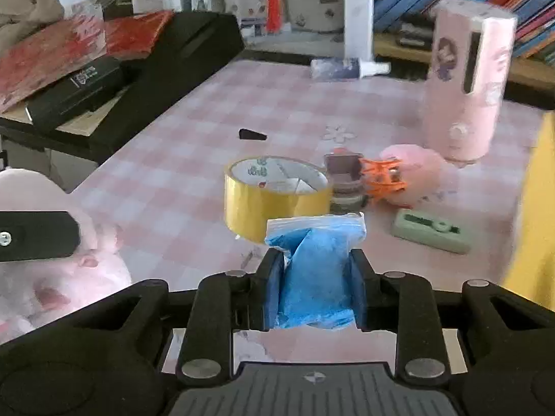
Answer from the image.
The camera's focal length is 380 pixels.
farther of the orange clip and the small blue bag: the orange clip
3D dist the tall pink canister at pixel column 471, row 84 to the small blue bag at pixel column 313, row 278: 29 centimetres
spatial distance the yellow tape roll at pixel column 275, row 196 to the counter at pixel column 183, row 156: 19 centimetres
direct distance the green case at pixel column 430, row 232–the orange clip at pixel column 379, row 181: 6 centimetres
